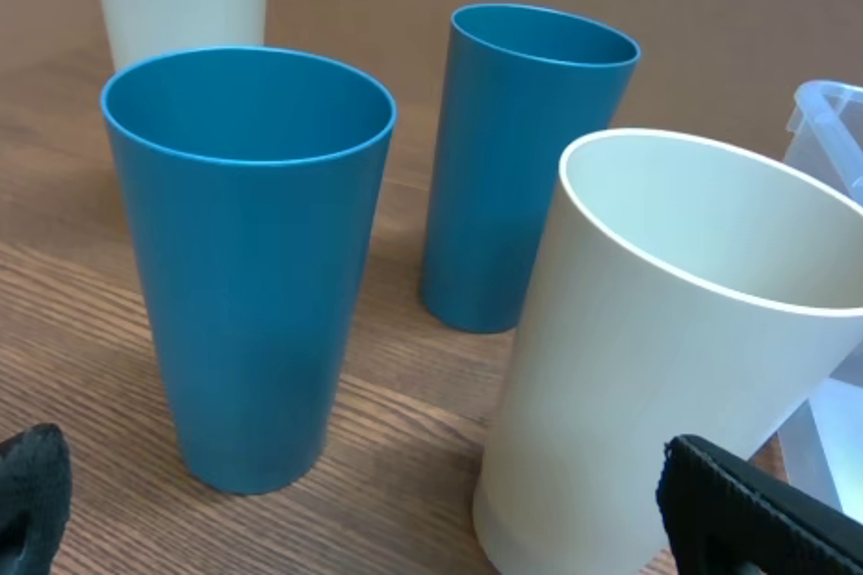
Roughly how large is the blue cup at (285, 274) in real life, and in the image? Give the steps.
Actual size: about 16.4 cm
Edge pixels: (235, 46), (322, 441)
Size in the image = sqrt((322 - 235)^2 + (441 - 46)^2) = 404 px
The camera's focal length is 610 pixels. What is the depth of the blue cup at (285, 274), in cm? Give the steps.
Distance from the camera = focal length * actual size / size in the image = 610 * 16.4 / 404 = 24.8 cm
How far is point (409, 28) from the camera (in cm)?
58.7
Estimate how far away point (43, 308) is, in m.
0.332
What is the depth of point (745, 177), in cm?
19.4
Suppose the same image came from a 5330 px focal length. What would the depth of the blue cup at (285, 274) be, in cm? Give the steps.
Distance from the camera = focal length * actual size / size in the image = 5330 * 16.4 / 404 = 216.4 cm
